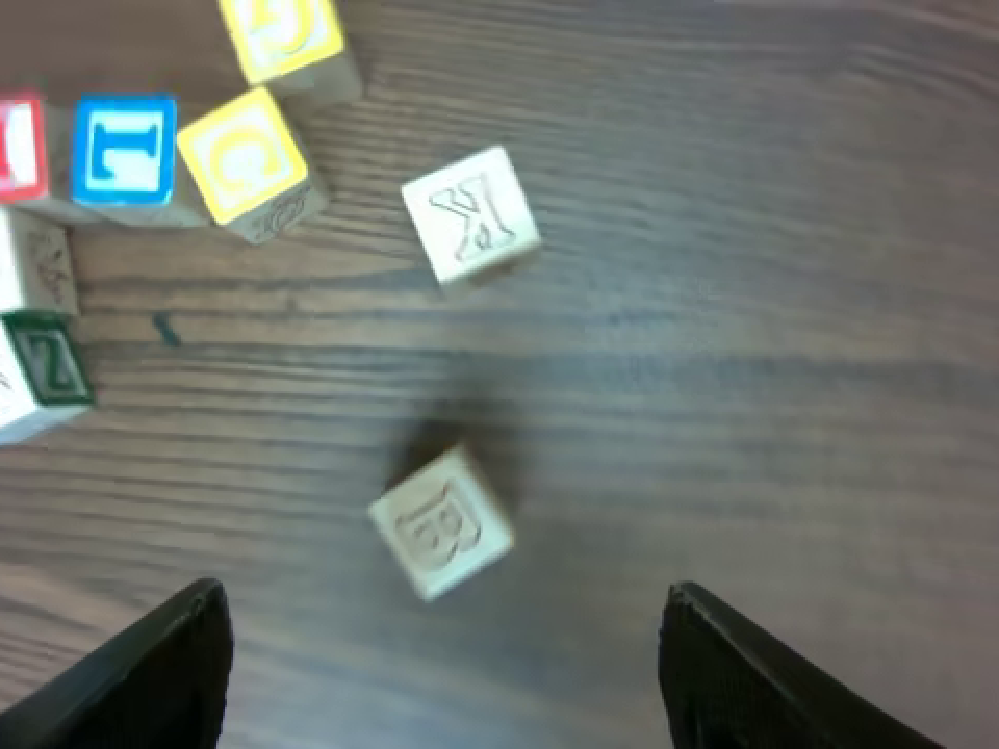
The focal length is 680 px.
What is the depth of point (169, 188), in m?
0.19
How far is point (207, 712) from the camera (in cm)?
8.7
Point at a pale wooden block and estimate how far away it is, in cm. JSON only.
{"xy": [440, 519], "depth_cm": 18.1}
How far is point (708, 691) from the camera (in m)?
0.08
